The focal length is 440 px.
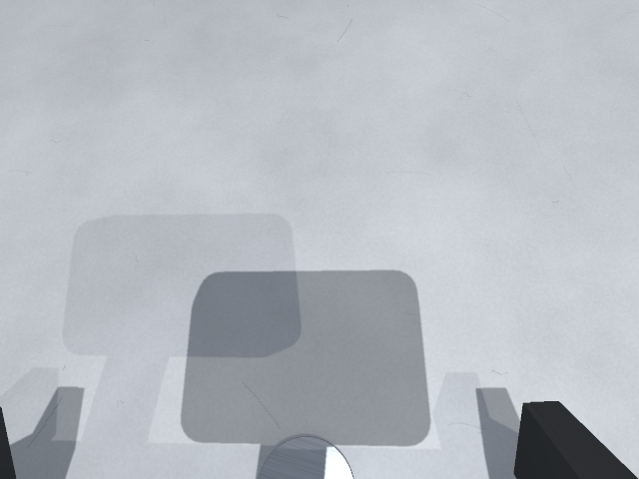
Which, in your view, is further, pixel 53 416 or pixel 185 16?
pixel 185 16

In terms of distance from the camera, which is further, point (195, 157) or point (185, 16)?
point (185, 16)

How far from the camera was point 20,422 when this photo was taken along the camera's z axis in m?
0.119

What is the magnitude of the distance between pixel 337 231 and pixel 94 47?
5.30 inches

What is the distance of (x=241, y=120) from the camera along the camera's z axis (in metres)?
0.160

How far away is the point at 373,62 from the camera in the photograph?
0.548 feet

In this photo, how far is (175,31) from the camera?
0.603ft

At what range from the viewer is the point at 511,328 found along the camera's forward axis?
4.72 inches

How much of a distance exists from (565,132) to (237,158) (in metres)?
0.111

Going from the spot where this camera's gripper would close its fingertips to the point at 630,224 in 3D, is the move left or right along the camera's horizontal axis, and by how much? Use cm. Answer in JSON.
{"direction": "right", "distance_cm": 10.3}

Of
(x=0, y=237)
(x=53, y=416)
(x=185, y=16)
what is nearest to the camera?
(x=53, y=416)

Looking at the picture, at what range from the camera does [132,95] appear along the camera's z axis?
6.68 inches

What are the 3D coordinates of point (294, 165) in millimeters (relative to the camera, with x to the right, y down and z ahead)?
(-9, -25, 149)

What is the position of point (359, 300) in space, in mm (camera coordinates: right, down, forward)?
(12, 18, 127)

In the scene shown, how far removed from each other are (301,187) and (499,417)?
88mm

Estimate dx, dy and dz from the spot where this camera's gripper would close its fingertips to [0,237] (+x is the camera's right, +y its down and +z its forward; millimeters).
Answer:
(-95, -41, 58)

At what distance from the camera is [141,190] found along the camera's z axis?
0.491 ft

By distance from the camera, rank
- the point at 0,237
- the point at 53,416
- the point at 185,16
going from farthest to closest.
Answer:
the point at 185,16
the point at 0,237
the point at 53,416

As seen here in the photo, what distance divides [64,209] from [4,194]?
25mm

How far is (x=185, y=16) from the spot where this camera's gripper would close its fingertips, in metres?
0.174

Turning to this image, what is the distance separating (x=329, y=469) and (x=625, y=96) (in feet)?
0.503

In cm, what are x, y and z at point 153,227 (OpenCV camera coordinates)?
(-5.4, -0.4, 14.3)

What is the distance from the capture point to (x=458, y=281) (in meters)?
0.127

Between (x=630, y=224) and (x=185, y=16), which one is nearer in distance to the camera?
(x=630, y=224)

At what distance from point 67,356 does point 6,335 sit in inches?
0.85

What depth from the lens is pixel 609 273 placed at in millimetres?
124
